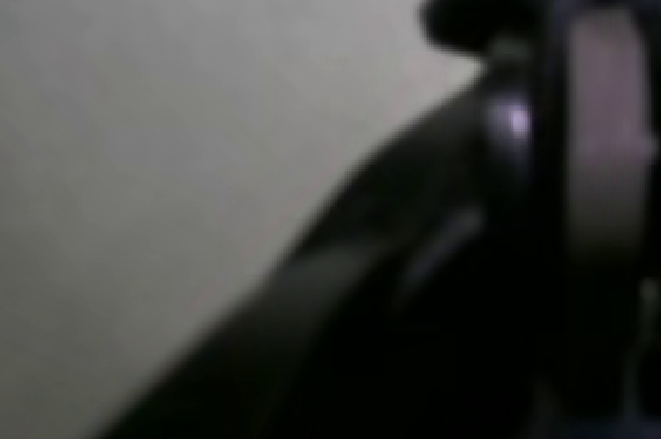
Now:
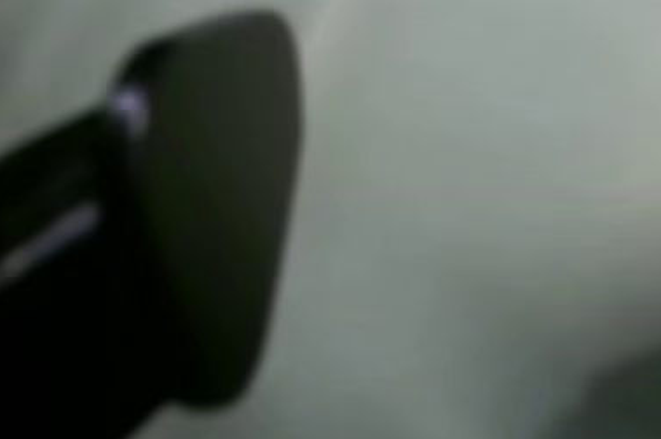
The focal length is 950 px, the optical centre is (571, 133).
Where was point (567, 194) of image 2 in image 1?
out of view
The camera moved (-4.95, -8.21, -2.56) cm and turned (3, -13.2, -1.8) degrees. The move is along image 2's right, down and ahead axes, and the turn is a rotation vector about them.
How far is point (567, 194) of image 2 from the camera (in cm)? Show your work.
Same point in image 1: out of view, so can't triangulate
Depth by eye ~ 23.8 cm
